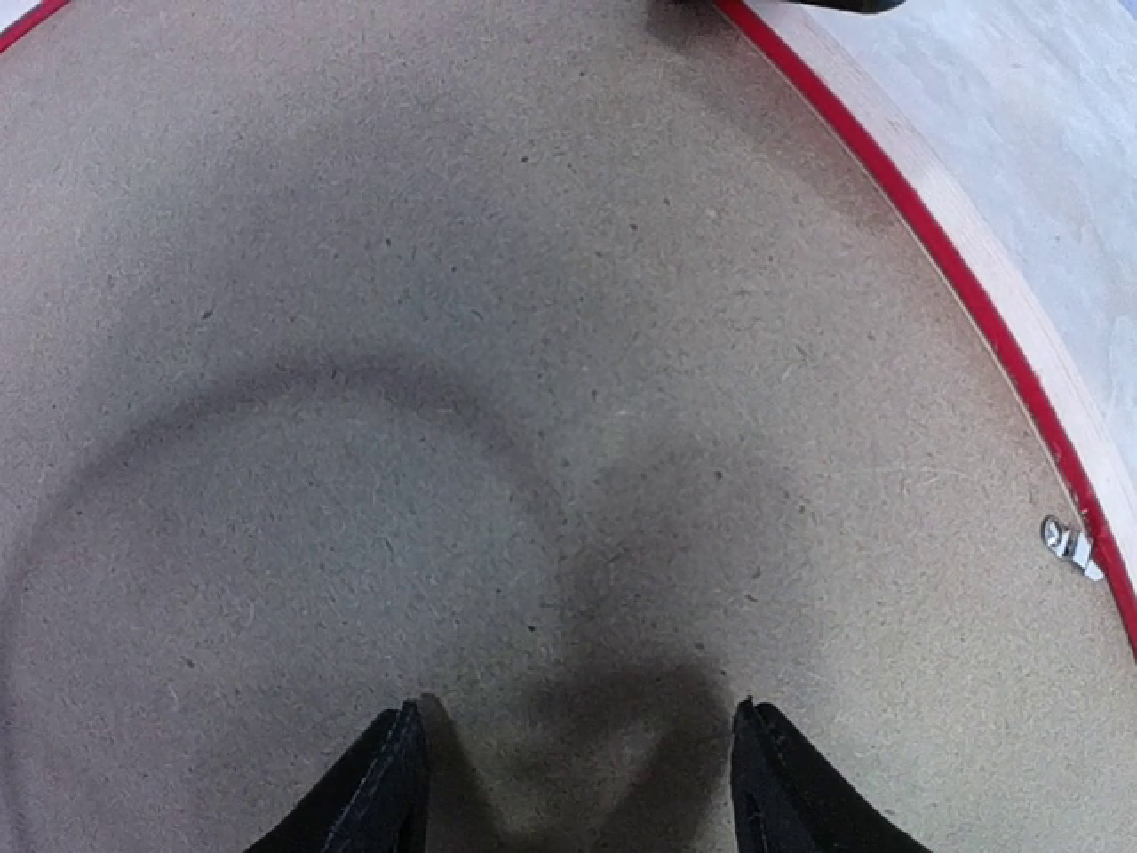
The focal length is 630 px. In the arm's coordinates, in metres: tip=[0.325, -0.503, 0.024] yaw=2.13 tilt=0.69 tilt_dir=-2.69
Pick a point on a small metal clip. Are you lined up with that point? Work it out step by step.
Small metal clip: pixel (1072, 546)
Where the gripper would land if it went straight down: (574, 730)
Gap right in the picture ≈ 0.116 m
Gap up in the picture ≈ 0.024 m
Picture right, in the arm's axes = (cos(yaw), sin(yaw)) = (cos(2.13), sin(2.13)) = (-0.531, 0.848)
Picture up, in the arm's axes = (-sin(yaw), cos(yaw)) = (-0.848, -0.531)
Move = gap right * picture right + gap up * picture up = 0.116 * (-0.531, 0.848) + 0.024 * (-0.848, -0.531) = (-0.082, 0.086) m
New position = tip + move = (0.325, -0.503) + (-0.082, 0.086) = (0.243, -0.417) m
Distance to move = sqrt((-0.082)^2 + 0.086^2) = 0.119 m
Lined up (within 0.02 m)? 0.119 >= 0.02, so no
